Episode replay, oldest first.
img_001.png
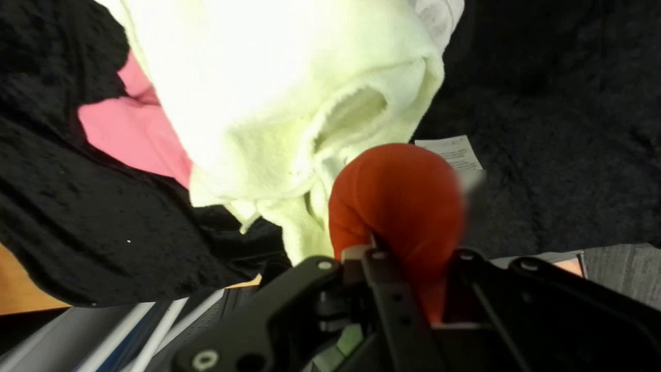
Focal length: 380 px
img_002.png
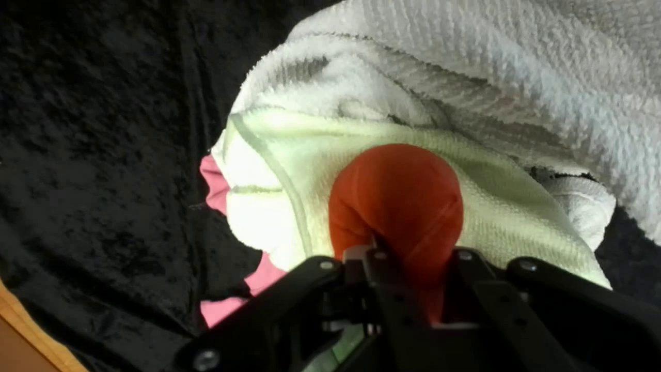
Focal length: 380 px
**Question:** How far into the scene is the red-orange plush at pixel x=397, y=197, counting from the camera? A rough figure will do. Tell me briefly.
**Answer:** 14 centimetres from the camera.

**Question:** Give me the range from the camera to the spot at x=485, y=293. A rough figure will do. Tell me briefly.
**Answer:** 10 centimetres or so.

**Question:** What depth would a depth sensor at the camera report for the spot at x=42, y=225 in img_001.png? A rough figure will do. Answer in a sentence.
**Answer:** I'd say 44 centimetres.

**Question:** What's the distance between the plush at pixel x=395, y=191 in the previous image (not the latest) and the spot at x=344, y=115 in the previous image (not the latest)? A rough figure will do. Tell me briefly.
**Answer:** Roughly 7 centimetres in a straight line.

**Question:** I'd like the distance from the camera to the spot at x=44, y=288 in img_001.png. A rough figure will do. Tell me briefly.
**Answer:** Somewhere near 48 centimetres.

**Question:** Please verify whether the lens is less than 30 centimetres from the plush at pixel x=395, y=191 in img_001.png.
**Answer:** Yes.

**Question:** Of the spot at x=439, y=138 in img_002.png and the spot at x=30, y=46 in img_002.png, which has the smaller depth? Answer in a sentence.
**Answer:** The spot at x=439, y=138 in img_002.png sits closer.

